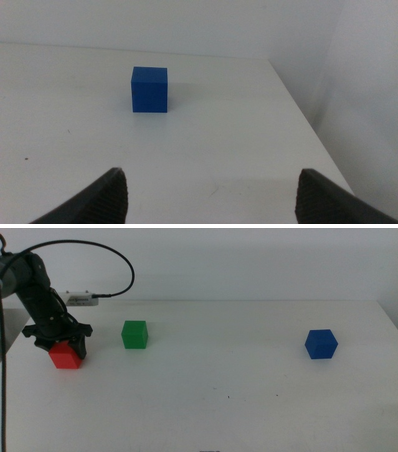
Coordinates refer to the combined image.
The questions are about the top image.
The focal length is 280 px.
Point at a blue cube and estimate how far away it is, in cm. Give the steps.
Position in the image: (150, 89)
Edges: (131, 89), (167, 89)
Span in the image = 167 - 131 = 36 px
True span ≈ 5.2 cm
Distance from the camera = focal length * true span / span in the image = 280 * 5.2 / 36 = 40.4 cm
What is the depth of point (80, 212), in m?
0.080
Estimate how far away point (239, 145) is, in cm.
37.9
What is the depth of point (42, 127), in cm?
37.4
